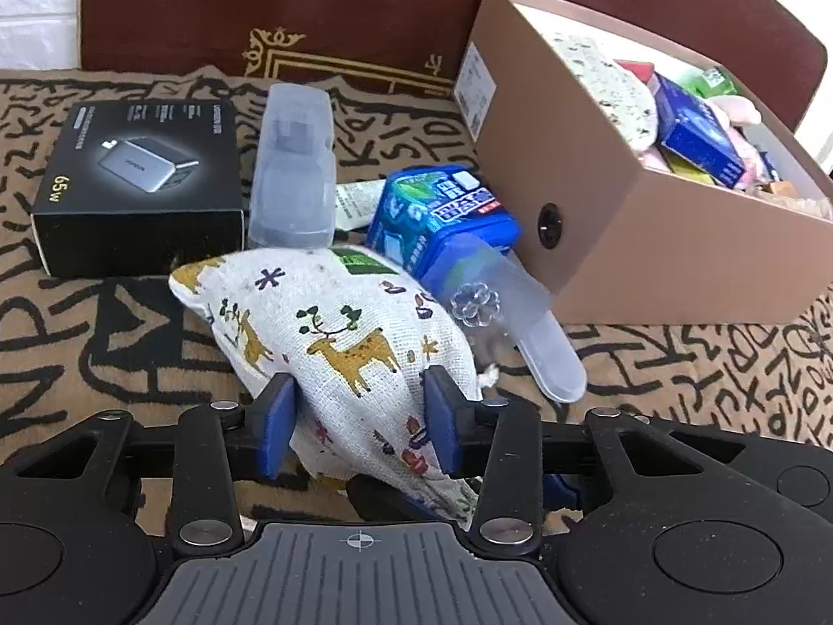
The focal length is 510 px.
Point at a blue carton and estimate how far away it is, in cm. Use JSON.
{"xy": [428, 205], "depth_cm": 23.9}
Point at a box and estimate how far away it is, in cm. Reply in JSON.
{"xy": [139, 193], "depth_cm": 21.8}
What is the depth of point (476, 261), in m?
0.23
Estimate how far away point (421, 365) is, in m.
0.14
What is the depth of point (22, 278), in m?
0.22
